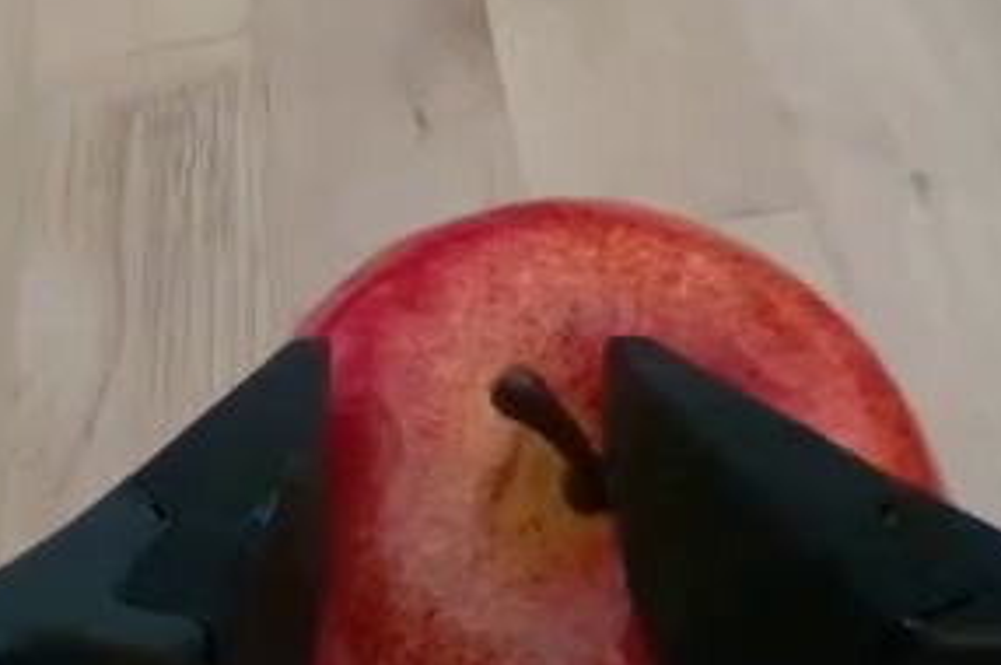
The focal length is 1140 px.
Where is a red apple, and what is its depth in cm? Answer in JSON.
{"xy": [593, 568], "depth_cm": 9.9}
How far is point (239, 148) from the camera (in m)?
0.216
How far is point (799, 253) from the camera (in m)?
0.190
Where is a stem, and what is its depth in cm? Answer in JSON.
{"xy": [551, 425], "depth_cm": 10.4}
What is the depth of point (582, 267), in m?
0.115
